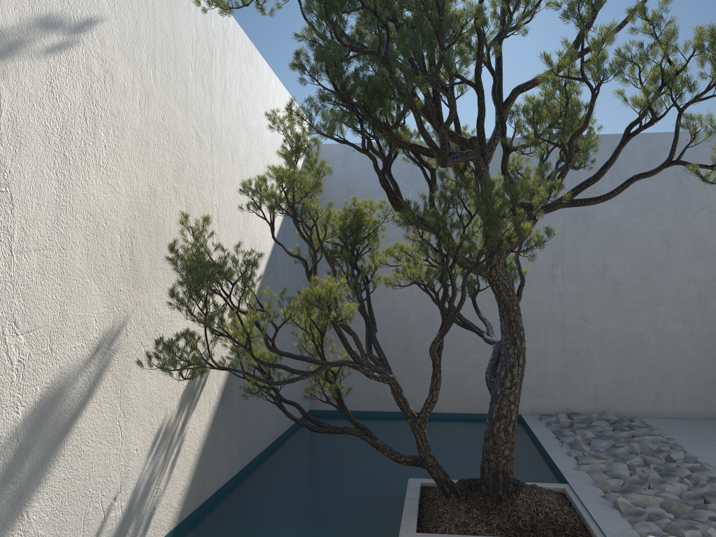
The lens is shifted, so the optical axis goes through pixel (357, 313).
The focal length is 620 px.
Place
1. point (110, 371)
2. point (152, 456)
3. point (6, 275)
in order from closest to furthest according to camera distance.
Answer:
point (6, 275) < point (110, 371) < point (152, 456)

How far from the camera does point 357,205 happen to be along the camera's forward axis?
3.94 metres

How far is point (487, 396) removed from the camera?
6.22 meters

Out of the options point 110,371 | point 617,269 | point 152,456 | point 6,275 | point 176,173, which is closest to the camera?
point 6,275

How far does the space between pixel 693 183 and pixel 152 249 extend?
17.2 ft

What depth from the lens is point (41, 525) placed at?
2.09m

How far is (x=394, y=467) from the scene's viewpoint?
443cm

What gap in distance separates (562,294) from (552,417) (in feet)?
3.95

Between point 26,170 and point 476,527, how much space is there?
8.31ft

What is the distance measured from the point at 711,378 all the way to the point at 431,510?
156 inches

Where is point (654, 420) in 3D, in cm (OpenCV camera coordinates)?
(281, 102, 586)

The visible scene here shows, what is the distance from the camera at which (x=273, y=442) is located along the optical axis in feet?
16.5

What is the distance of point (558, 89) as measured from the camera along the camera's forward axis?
2.58 meters

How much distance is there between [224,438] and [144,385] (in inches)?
45.2

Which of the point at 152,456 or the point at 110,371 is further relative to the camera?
the point at 152,456

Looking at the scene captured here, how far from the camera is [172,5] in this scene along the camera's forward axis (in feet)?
10.2

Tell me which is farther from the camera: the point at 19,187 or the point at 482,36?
the point at 482,36

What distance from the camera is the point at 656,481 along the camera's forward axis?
12.6 feet

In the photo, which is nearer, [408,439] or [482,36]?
[482,36]

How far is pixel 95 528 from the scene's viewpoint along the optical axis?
95.3 inches

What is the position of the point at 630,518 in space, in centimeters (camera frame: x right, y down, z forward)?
(143, 108, 325)

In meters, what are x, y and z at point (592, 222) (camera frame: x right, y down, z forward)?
(2.29, -0.89, 6.05)

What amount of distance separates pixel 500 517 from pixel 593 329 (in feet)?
11.3
